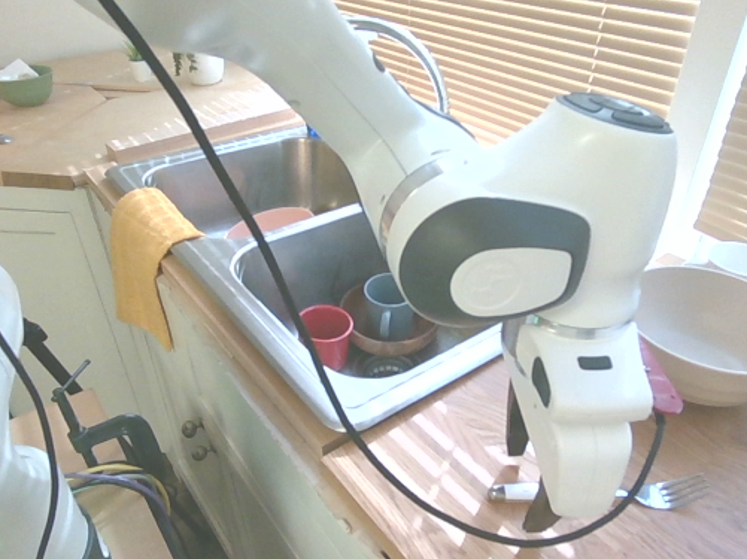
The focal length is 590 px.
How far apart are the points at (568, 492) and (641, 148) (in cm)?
21.6
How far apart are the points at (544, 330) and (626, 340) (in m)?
0.054
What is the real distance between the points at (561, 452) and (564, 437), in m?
0.010
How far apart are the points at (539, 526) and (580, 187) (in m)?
0.294
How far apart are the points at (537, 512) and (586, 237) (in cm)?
24.3
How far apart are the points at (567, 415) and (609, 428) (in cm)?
3.4
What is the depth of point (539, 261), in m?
0.318
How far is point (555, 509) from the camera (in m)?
0.393
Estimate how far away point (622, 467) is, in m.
0.370
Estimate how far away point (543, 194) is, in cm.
31.9
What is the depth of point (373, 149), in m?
0.398
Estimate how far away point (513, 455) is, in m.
0.564
